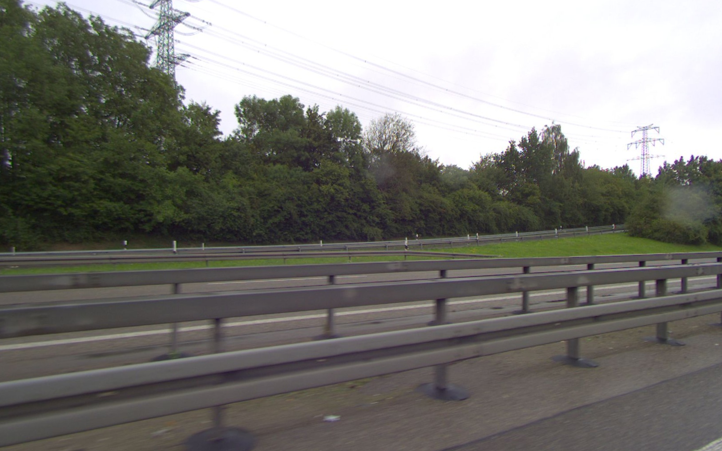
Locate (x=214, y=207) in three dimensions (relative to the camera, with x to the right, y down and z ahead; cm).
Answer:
(-1207, -141, 3596)

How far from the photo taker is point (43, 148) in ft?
95.8

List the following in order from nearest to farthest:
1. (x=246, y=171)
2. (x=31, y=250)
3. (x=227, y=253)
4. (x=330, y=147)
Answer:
(x=31, y=250), (x=227, y=253), (x=246, y=171), (x=330, y=147)

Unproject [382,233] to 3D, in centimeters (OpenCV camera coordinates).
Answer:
(238, 82, 4859)

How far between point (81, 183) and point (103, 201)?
1729mm

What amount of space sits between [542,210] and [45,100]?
66.0m

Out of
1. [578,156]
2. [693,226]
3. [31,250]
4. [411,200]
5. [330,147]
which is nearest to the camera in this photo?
[31,250]

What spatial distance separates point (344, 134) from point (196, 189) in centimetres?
1866

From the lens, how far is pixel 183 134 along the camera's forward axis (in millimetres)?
37332

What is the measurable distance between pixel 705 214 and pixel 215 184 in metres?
62.1

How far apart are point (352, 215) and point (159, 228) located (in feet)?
61.9

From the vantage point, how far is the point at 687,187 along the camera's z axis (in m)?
64.0

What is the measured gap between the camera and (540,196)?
71940mm

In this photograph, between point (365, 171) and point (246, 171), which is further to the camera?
point (365, 171)

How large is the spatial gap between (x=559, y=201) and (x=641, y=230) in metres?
13.4

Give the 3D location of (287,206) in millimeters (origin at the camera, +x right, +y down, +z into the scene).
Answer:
(-6656, -1647, 39639)

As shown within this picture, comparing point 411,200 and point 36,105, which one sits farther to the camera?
point 411,200

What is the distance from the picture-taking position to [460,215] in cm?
5741

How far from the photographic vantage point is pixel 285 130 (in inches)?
1697

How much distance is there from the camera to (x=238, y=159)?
142ft

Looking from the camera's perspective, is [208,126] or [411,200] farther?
[411,200]

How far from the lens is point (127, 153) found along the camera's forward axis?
105ft

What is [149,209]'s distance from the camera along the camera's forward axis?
108 feet
